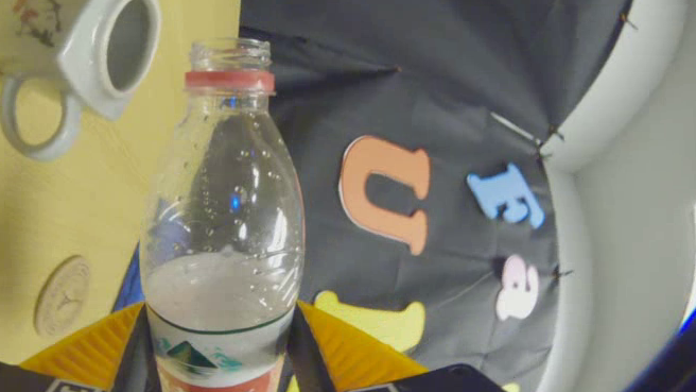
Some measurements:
**Question:** Given the round coaster at pixel 63,294 and the teapot at pixel 71,32, return the one closer to the camera.
(A) the round coaster
(B) the teapot
**Answer:** B

**Question:** How far does point 455,79 lie from the point of view of this shot?
(A) 2.183 metres
(B) 1.162 metres
(C) 4.100 metres
**Answer:** B

**Question:** Taking 2 metres as the threshold, is point 401,78 beyond it from the camera?
(A) Yes
(B) No
**Answer:** B

**Question:** I'd like the distance from the camera to point 163,200.
(A) 0.098 metres
(B) 0.020 metres
(C) 0.033 metres
(D) 0.057 metres
**Answer:** A

**Question:** Can you see whether point 435,146 or point 175,197 is farther from the camera?
(A) point 175,197
(B) point 435,146
**Answer:** B

**Question:** Check whether the distance from the camera to point 491,158 is below 0.6 metres.
(A) No
(B) Yes
**Answer:** A

**Question:** Please estimate how far the round coaster at pixel 63,294 lies from the teapot at pixel 71,32.
(A) 1.016 metres
(B) 0.285 metres
(C) 0.539 metres
(D) 0.151 metres
**Answer:** B

**Question:** Please report the distance between the lens and point 376,248.
(A) 1.649 metres
(B) 6.262 metres
(C) 0.846 metres
(D) 3.213 metres
**Answer:** C

